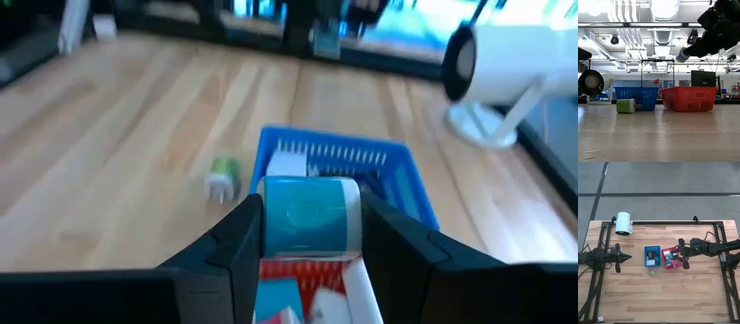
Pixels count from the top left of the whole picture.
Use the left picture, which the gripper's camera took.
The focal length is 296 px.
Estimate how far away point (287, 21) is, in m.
0.52
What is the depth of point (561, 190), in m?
0.37
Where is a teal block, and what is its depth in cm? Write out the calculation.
Position in the image: (309, 214)
Opposite edges: (312, 176), (312, 257)
Span in pixels = 257 - 176 = 81 px
Actual span: about 2.8 cm
Depth = focal length * actual span / span in pixels = 296 * 2.8 / 81 = 10.2 cm
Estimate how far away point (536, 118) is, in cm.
47.3
